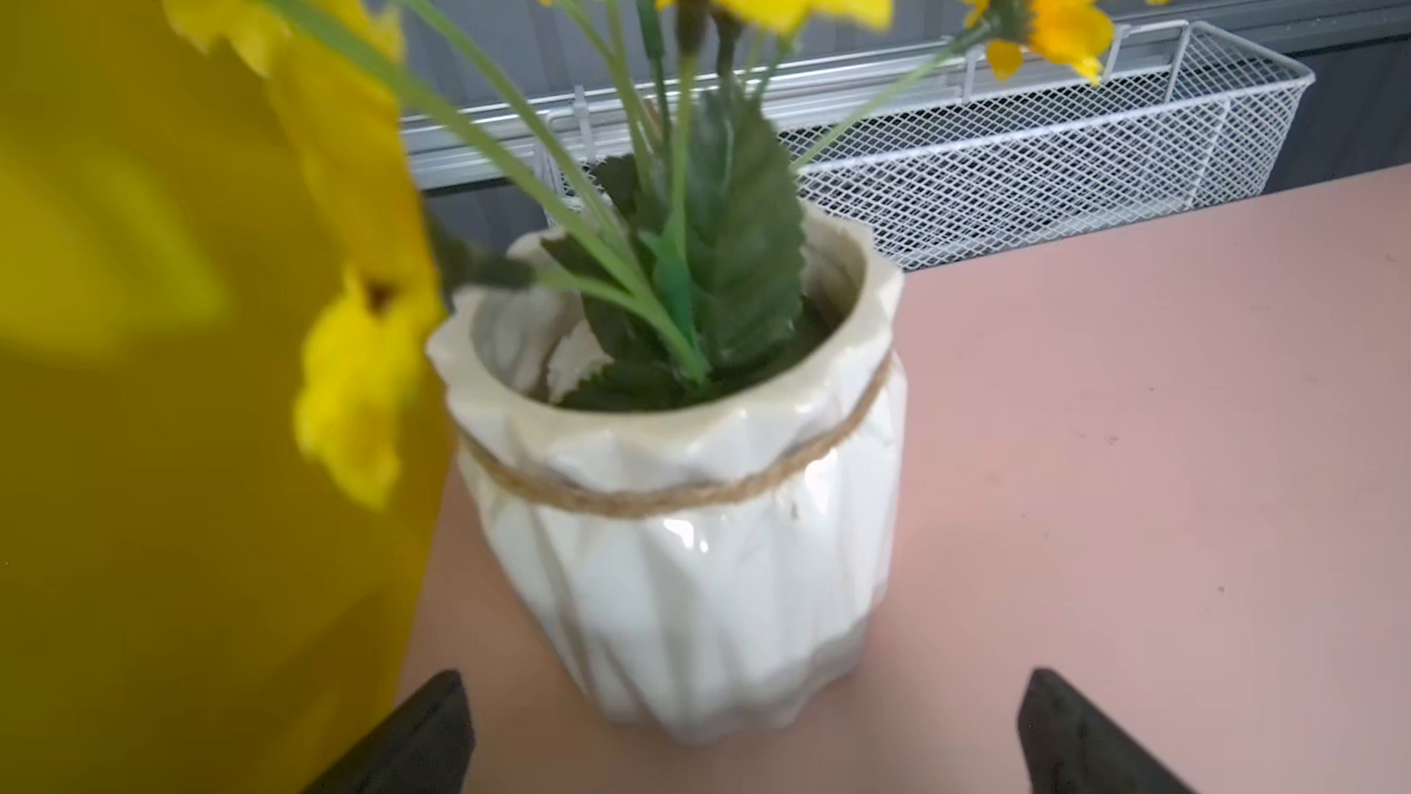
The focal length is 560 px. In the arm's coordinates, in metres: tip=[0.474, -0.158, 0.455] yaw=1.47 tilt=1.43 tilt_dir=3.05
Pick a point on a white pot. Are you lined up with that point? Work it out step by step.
White pot: pixel (700, 611)
Going straight down, the gripper lands at: (742, 696)
Error right in the picture ≈ -0.004 m
Error up in the picture ≈ 0.003 m
Picture right, in the arm's axes = (cos(yaw), sin(yaw)) = (cos(1.47), sin(1.47)) = (0.101, 0.995)
Picture up, in the arm's axes = (-sin(yaw), cos(yaw)) = (-0.995, 0.101)
Move = error right × picture right + error up × picture up = -0.004 × (0.101, 0.995) + 0.003 × (-0.995, 0.101) = (-0.003, -0.004) m
Target = tip + move = (0.474, -0.158) + (-0.003, -0.004) = (0.471, -0.162) m
Distance to move = √((-0.003)² + (-0.004)²) = 0.005 m
Lined up (within 0.02 m)? 0.005 < 0.02, so yes
